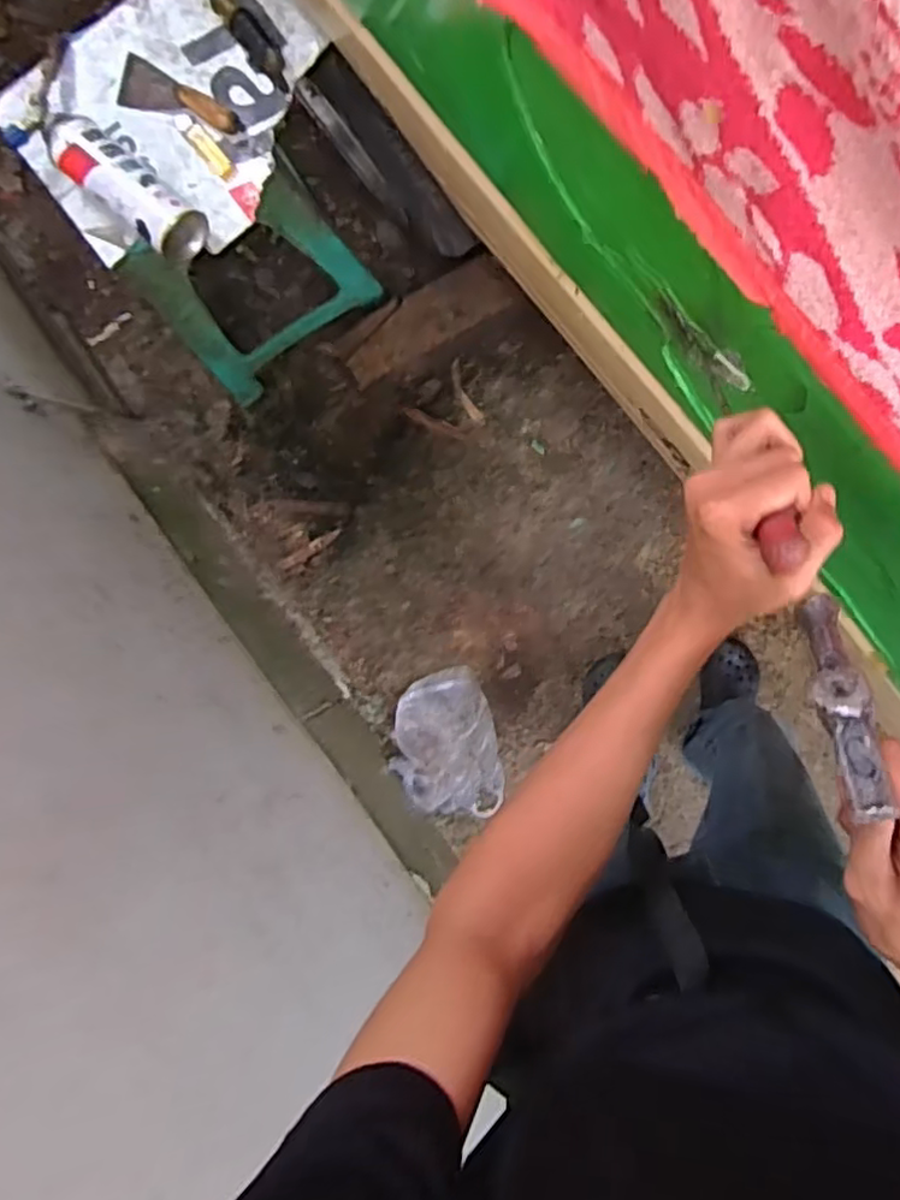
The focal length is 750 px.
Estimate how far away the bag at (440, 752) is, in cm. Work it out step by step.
Edge pixels: (454, 666), (454, 818)
True size ≈ 28.6 cm
Size in pixels = 818 - 666 = 152 px
Depth = focal length × true size / size in pixels = 750 × 28.6 / 152 = 141.1 cm
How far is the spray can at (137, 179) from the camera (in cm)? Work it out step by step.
Edge pixels: (49, 123), (204, 249)
True size ≈ 22.9 cm
Size in pixels = √((204 - 49)² + (249 - 123)²) = 200 px
Depth = focal length × true size / size in pixels = 750 × 22.9 / 200 = 85.9 cm
